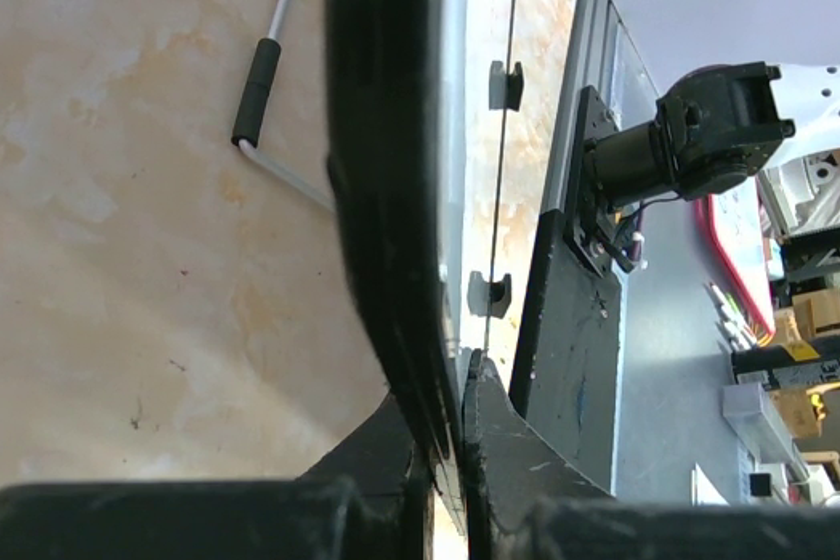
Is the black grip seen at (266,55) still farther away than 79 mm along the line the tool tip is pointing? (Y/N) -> Y.
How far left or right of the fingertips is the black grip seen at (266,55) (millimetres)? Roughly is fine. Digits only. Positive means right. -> -78
